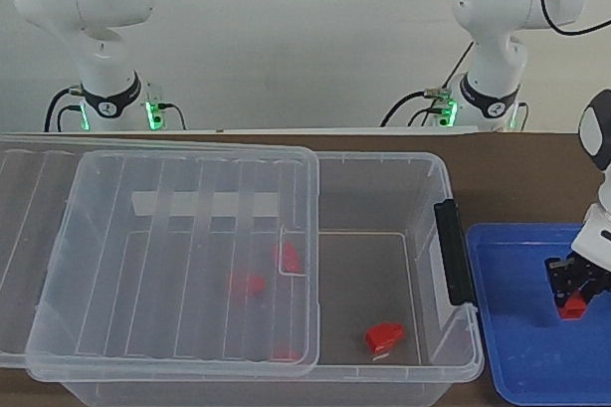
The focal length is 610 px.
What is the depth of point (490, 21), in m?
1.13
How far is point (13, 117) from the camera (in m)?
1.97
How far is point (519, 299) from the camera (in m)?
1.02
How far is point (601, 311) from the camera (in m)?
1.01
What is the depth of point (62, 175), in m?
0.94
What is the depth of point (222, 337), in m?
0.78
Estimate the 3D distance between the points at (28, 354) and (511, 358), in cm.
70.1
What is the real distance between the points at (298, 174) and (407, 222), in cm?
26.4
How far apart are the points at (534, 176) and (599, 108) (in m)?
0.42
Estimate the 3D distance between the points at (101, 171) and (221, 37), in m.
0.96
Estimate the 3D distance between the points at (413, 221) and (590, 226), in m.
0.36
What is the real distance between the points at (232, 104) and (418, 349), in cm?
126.1
